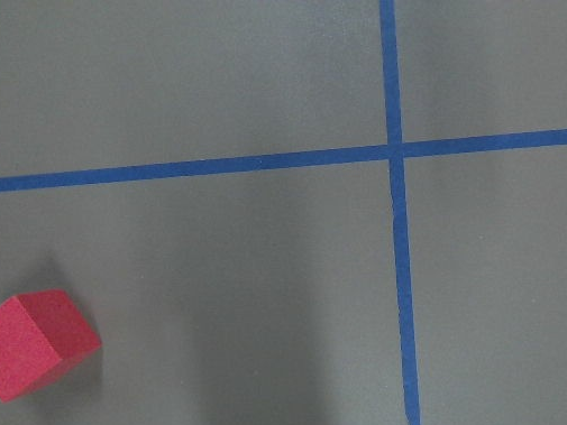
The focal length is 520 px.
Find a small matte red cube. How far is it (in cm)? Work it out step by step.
Position in the image: (36, 335)
Edge pixels: (2, 304), (57, 379)
Span in pixels = sqrt((57 - 2)^2 + (379 - 304)^2) = 93 px
Real span: about 6.1 cm
Distance from the camera = focal length * real span / span in pixels = 520 * 6.1 / 93 = 34.1 cm
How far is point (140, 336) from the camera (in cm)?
36.8
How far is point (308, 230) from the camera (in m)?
0.358
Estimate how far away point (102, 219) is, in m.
0.366
